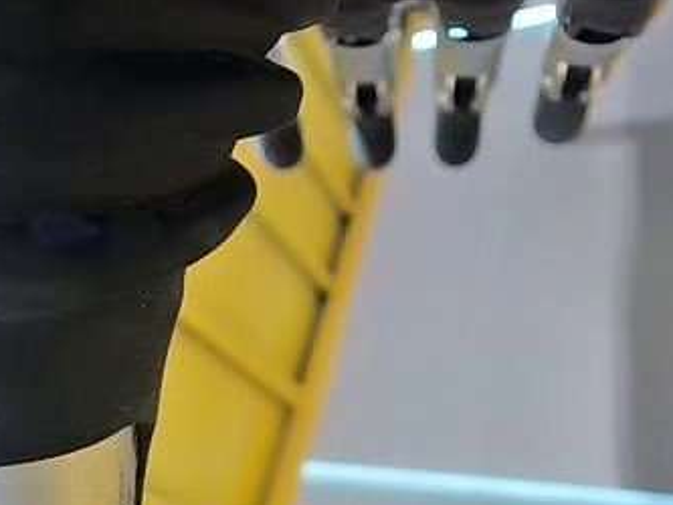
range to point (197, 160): 6.3 cm
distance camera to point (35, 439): 6.6 cm
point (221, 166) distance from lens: 6.9 cm
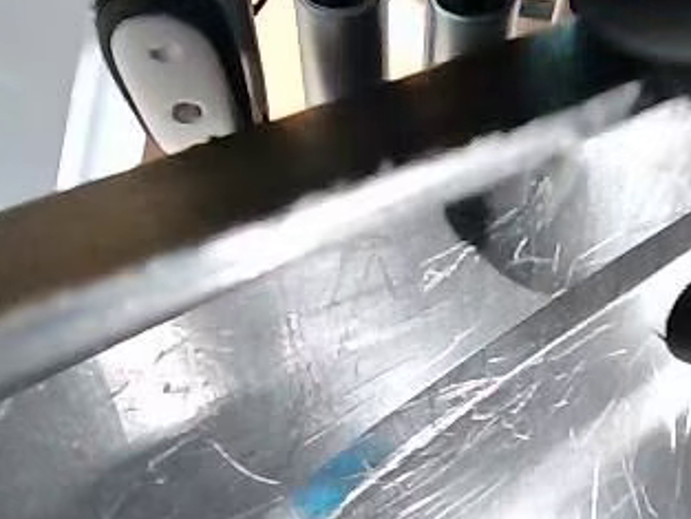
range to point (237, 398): 9.5 cm
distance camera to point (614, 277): 12.1 cm
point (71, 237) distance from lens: 6.9 cm
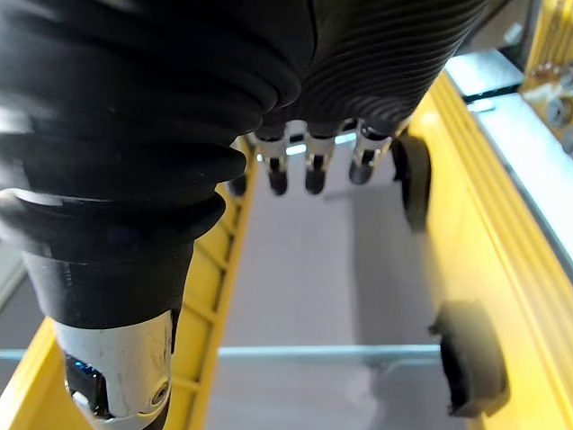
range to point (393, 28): 6.3 cm
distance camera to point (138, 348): 6.3 cm
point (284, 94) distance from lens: 6.8 cm
